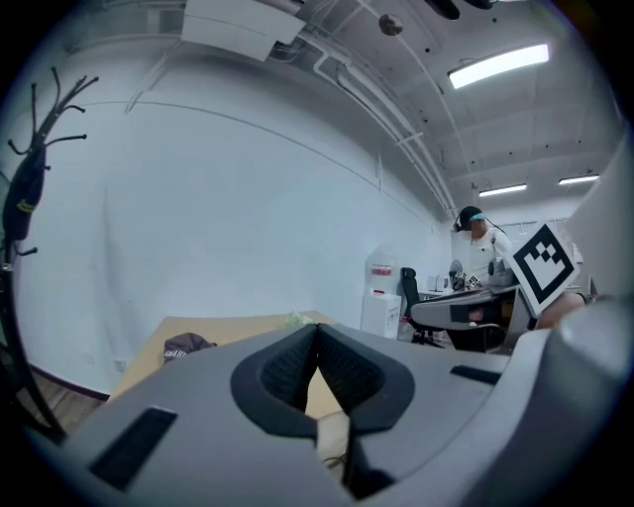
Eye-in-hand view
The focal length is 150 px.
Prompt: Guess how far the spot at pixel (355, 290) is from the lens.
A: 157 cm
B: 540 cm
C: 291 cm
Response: A: 157 cm

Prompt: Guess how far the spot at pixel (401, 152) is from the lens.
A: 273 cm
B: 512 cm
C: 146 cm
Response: A: 273 cm

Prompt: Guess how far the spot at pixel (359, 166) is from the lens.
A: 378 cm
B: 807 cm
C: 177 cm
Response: C: 177 cm

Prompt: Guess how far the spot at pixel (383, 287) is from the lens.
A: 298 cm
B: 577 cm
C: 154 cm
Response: C: 154 cm

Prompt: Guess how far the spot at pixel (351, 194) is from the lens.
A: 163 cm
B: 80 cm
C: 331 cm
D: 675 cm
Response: A: 163 cm

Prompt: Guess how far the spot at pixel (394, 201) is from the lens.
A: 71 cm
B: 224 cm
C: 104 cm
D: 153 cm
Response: B: 224 cm

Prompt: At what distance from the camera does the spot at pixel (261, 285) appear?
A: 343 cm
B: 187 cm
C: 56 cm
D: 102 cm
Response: D: 102 cm

